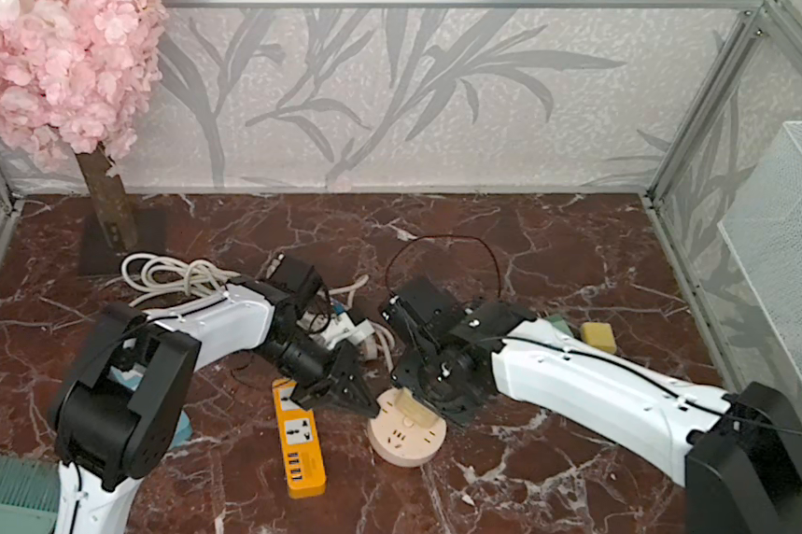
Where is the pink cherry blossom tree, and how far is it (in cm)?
(15, 6), 59.2 cm
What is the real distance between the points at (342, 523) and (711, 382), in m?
0.581
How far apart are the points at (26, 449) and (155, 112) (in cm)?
55.8
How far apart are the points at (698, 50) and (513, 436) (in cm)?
65.8
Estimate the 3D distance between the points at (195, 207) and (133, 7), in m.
0.542
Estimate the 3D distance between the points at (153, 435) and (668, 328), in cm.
84.2
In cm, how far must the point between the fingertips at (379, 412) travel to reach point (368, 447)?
6.6
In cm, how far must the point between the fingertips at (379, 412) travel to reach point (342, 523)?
14.5
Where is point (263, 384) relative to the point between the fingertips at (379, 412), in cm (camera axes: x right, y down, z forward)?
-15.6, -1.7, 9.8
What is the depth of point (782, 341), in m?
0.799
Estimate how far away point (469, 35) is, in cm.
104.1
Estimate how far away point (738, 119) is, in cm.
106.4
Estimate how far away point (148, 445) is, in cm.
56.6
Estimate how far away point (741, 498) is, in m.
0.448
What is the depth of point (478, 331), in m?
0.630
